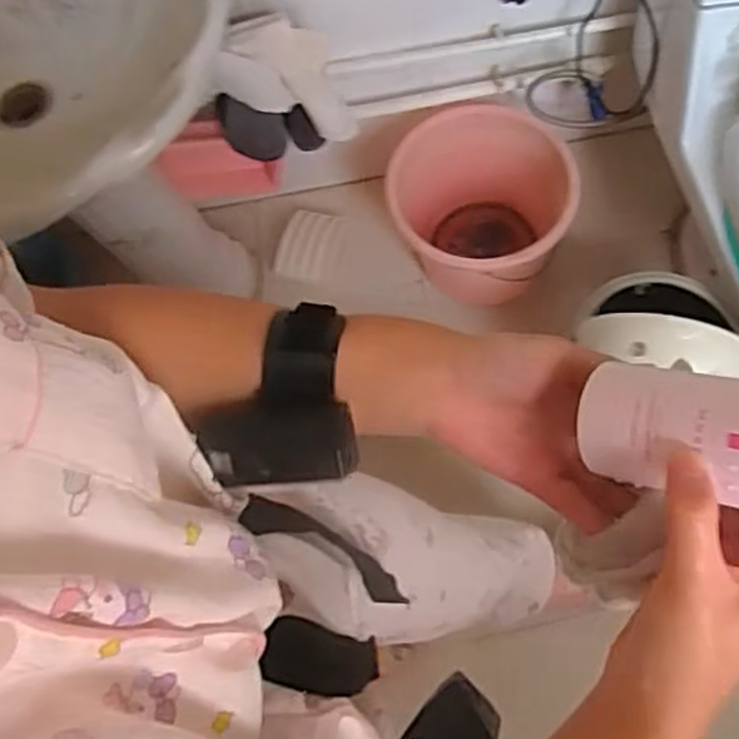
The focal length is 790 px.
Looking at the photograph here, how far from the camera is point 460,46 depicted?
1.205 meters

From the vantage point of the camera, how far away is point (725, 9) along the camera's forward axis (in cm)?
90.3

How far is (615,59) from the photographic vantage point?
1252 mm

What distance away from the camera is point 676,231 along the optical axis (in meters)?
1.414

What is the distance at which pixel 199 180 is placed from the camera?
1.355 meters

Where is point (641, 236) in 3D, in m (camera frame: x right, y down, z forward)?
(0.541, -0.273, 1.467)

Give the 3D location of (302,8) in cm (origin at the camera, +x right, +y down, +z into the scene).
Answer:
(-9.7, -53.8, 108.9)

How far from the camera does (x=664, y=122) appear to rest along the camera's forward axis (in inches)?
49.26

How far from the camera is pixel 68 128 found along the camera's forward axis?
94.4cm

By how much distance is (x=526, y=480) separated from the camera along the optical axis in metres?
0.415

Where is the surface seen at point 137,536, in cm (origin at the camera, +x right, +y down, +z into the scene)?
(-7.7, 5.1, 31.0)

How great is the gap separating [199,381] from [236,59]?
0.681m

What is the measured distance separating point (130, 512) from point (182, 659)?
0.239ft

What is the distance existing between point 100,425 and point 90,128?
2.481 ft

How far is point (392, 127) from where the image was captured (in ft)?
4.418
